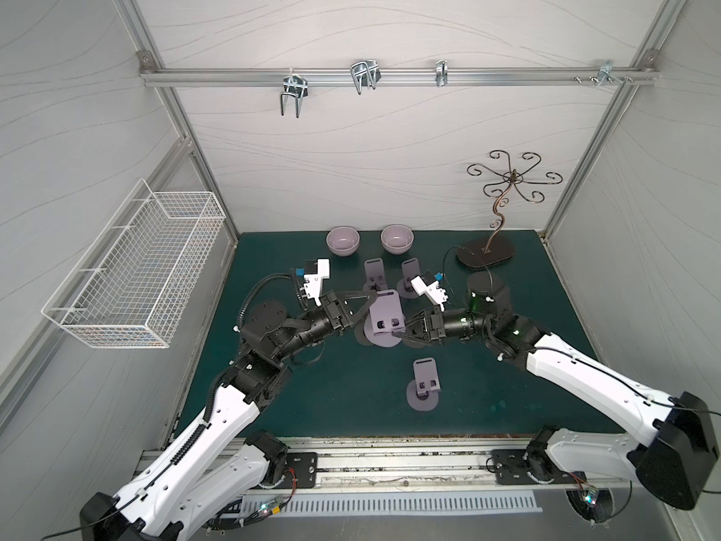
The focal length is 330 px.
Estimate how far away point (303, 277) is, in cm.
59.9
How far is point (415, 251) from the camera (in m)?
1.17
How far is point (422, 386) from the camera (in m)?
0.81
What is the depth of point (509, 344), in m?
0.56
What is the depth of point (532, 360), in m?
0.53
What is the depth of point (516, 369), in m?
0.57
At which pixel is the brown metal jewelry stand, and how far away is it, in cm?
(479, 253), 116.5 cm
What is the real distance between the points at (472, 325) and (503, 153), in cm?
64.2
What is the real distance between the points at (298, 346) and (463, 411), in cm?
50.6
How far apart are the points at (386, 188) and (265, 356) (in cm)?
77.2
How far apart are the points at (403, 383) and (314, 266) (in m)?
0.46
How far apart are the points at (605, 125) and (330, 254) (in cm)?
91.7
